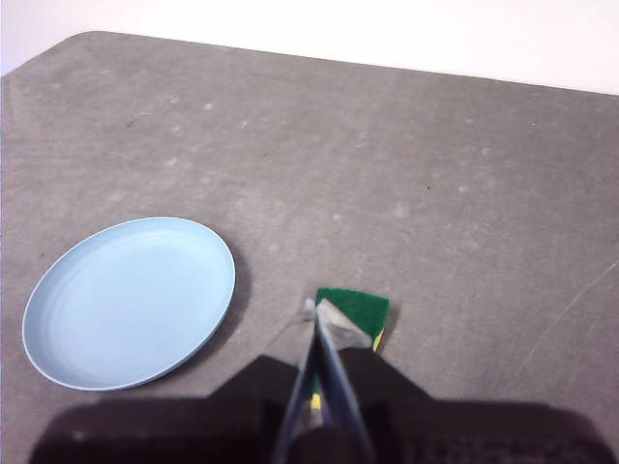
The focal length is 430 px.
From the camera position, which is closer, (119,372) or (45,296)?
(119,372)

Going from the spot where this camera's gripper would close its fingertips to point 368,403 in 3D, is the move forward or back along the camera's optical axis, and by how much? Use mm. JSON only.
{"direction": "back", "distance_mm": 59}

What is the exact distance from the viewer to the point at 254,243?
494 mm

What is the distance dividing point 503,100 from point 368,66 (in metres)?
0.234

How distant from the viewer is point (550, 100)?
66.2 centimetres

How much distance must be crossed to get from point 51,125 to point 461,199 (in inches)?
24.57

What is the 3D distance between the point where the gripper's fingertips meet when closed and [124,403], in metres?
0.081

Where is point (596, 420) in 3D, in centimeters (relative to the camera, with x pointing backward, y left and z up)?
(-34.5, -22.1, -15.1)

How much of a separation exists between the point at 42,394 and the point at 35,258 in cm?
17.6

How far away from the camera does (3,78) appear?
0.808 metres

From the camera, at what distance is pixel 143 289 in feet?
1.476

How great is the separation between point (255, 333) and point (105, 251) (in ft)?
0.650

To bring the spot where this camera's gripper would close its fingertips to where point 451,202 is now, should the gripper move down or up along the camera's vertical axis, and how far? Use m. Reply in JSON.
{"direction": "up", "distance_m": 0.060}

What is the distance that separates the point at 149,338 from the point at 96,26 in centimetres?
80.5

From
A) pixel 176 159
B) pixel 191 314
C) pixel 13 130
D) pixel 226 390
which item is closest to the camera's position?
pixel 226 390

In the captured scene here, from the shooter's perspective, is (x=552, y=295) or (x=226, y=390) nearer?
(x=226, y=390)

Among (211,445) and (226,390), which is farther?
(226,390)

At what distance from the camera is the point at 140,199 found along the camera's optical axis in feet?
1.820

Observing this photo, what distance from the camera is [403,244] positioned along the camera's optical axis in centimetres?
48.3

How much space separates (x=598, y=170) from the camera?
1.794 ft

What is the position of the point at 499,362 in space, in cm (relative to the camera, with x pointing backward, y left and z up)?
(-38.3, -15.9, -11.6)

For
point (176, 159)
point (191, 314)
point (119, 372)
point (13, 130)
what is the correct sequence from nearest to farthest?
point (119, 372) → point (191, 314) → point (176, 159) → point (13, 130)

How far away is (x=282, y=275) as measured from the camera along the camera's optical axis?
462 mm

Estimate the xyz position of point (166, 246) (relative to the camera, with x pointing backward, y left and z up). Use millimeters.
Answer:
(-487, 168, -18)

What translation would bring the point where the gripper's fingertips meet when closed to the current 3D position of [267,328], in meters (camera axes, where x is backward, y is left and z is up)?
(-0.285, 0.048, -0.068)

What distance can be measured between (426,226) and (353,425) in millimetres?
437

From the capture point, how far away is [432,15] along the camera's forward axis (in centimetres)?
66.7
